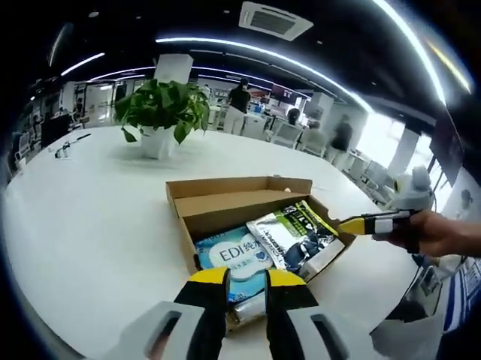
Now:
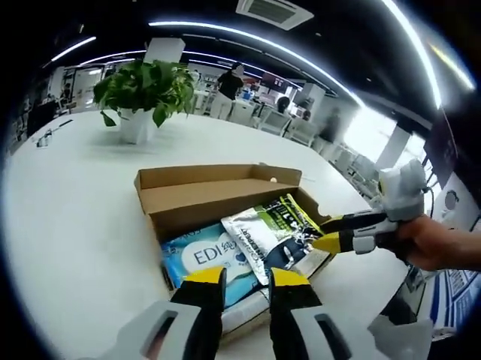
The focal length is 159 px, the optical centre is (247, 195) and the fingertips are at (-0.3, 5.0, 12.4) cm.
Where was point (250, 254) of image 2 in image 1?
[272, 251]
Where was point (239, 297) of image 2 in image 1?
[259, 289]
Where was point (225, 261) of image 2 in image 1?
[247, 258]
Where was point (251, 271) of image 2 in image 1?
[272, 265]
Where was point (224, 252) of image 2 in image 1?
[245, 251]
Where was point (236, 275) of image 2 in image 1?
[256, 271]
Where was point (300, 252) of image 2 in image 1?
[314, 249]
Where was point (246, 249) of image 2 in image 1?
[268, 247]
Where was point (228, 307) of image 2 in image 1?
[246, 299]
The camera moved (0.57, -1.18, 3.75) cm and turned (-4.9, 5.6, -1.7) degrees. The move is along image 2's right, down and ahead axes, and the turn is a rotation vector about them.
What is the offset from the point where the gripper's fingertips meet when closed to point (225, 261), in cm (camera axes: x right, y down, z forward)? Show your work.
Same point in image 1: (247, 258)
Lens distortion: small
Corrected for the turn = (247, 258) rotated by (4.9, -5.6, 1.7) degrees = (230, 243)
Parallax in y = 243 − 261 = -18 px
Pixels from centre = 243 − 195 = 48 px
Depth = (focal length × move down − pixels from centre × move ahead) / parallax = (159 × (-1.18) − 48 × 3.75) / (-18) = (-187.62 − 180) / (-18) = -367.62 / (-18) = 20.4 cm
Right of the camera ≈ -3.1 cm
Down from the camera ≈ 9.1 cm
From the fingertips = (right, down, depth) − fingertips = (-3.1, 9.1, 20.4) − (-0.3, 5.0, 12.4) = (-2.8, 4.1, 8.0) cm
If I closed now, would that point be between the fingertips? no
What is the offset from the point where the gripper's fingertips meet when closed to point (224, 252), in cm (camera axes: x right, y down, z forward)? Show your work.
Same point in image 1: (245, 251)
Lens distortion: small
Corrected for the turn = (245, 251) rotated by (4.9, -5.6, 1.7) degrees = (228, 236)
Parallax in y = 236 − 252 = -16 px
Pixels from centre = 236 − 195 = 41 px
Depth = (focal length × move down − pixels from centre × move ahead) / parallax = (159 × (-1.18) − 41 × 3.75) / (-16) = (-187.62 − 153.75) / (-16) = -341.37 / (-16) = 21.3 cm
Right of the camera ≈ -3.3 cm
Down from the camera ≈ 8.1 cm
From the fingertips = (right, down, depth) − fingertips = (-3.3, 8.1, 21.3) − (-0.3, 5.0, 12.4) = (-3.0, 3.1, 8.9) cm
If I closed now, would that point be between the fingertips? no
